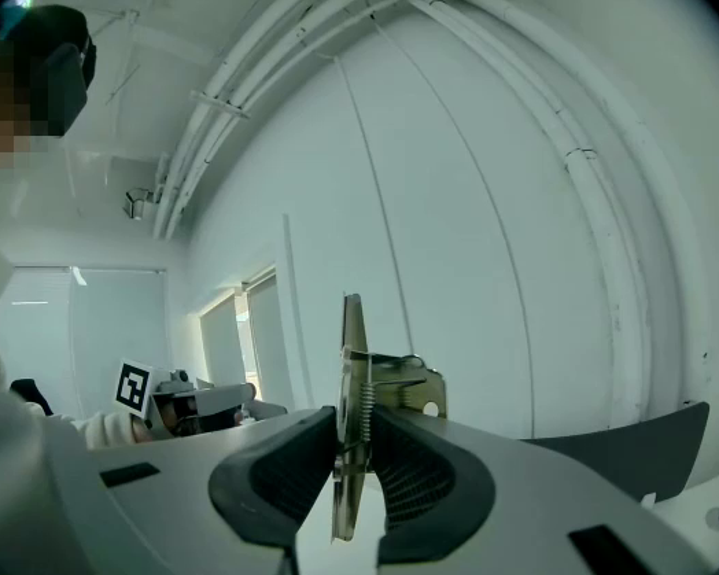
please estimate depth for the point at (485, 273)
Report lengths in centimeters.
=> ~46.5 centimetres.
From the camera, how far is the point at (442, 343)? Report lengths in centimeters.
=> ~51.5 centimetres.
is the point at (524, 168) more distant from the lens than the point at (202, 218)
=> No.
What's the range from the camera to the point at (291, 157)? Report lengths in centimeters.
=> ~94.9 centimetres.
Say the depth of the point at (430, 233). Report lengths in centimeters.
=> ~55.4 centimetres.
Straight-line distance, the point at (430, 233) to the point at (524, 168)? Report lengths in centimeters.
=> ~30.3 centimetres.
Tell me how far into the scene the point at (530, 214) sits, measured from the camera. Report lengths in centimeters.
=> ~40.1 centimetres.
